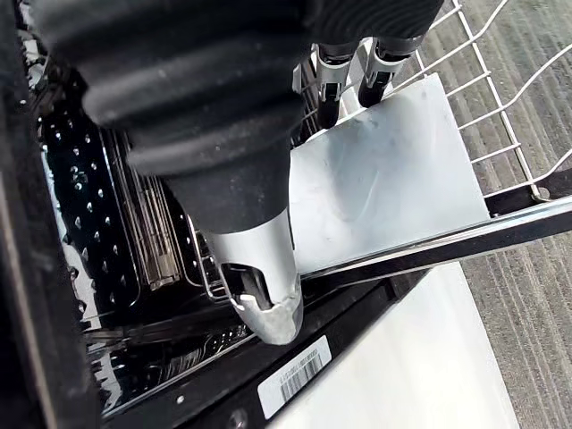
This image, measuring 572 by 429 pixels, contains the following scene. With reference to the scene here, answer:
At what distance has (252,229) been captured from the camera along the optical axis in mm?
61

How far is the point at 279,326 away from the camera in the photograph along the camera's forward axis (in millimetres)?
75

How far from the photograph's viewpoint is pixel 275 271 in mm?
68

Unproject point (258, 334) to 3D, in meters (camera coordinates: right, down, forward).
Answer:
(-0.006, 0.032, 0.079)

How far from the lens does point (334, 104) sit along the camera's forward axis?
0.546 feet

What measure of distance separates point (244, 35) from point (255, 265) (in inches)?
1.81

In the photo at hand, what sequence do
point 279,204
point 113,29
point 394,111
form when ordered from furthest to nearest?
1. point 394,111
2. point 279,204
3. point 113,29

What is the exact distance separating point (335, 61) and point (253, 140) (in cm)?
13.3

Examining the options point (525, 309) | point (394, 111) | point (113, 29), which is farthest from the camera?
point (525, 309)

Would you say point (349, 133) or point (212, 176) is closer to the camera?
point (212, 176)

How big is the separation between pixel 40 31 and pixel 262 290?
63 millimetres

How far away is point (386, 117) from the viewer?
14.8 cm

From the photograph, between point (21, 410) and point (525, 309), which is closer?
point (21, 410)

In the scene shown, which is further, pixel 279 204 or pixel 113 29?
pixel 279 204

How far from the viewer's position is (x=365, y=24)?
0.283ft

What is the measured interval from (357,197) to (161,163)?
0.382 ft

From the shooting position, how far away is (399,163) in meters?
0.141

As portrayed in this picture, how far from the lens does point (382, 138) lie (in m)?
0.147

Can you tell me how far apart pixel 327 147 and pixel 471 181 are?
0.075 metres

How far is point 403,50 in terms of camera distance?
135 mm

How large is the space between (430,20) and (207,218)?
0.367 ft

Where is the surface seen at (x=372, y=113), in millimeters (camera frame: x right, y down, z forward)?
(52, -62, 152)

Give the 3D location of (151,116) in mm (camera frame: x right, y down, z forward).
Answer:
(-23, -20, 49)
